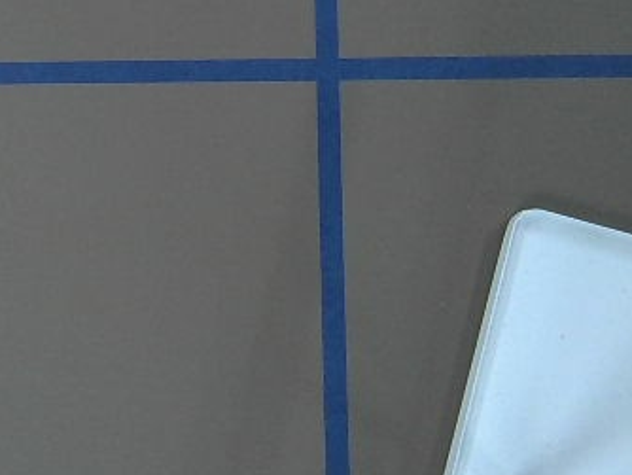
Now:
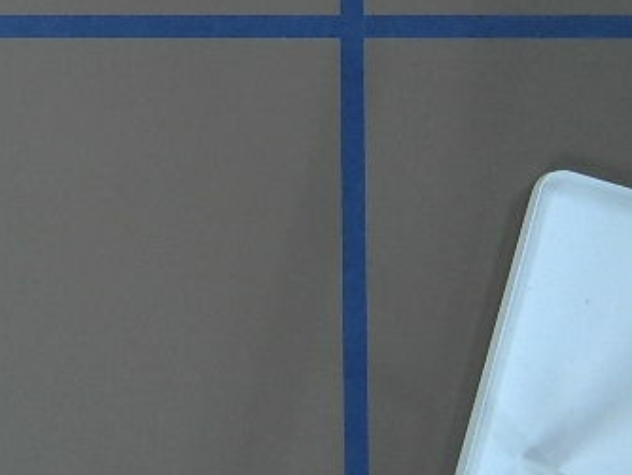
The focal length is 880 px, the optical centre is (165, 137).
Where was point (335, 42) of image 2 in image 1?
[312, 85]
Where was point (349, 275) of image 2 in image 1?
[328, 314]
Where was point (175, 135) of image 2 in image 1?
[156, 178]
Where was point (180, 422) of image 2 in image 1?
[165, 461]
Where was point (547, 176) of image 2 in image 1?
[520, 215]
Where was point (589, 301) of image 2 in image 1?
[564, 337]
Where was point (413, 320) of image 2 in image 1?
[392, 358]
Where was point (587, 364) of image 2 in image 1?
[563, 399]
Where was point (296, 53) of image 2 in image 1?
[274, 97]
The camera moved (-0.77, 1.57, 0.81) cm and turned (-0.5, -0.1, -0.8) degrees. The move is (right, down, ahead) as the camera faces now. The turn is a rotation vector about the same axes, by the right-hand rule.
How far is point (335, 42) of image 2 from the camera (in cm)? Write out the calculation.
Same point in image 1: (312, 85)
Lens distortion: small
Without the rotation = (312, 85) rotated by (0.5, 0.1, 0.8) degrees = (314, 79)
Disparity in y = 79 - 42 = 37 px
Pixels from centre = 79 - 137 = -58 px
Depth = (focal length * move down - pixels from centre * move ahead) / disparity = (880 * 1.57 - (-58) * 0.81) / 37 = (1381.6 - (-46.98)) / 37 = 1428.58 / 37 = 38.6 cm
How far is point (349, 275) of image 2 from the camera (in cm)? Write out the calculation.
Same point in image 1: (328, 314)
Lens distortion: small
Without the rotation = (328, 314) rotated by (0.5, 0.1, 0.8) degrees = (327, 308)
Disparity in y = 308 - 275 = 33 px
Pixels from centre = 308 - 137 = 171 px
Depth = (focal length * move down - pixels from centre * move ahead) / disparity = (880 * 1.57 - 171 * 0.81) / 33 = (1381.6 - 138.51) / 33 = 1243.09 / 33 = 37.7 cm
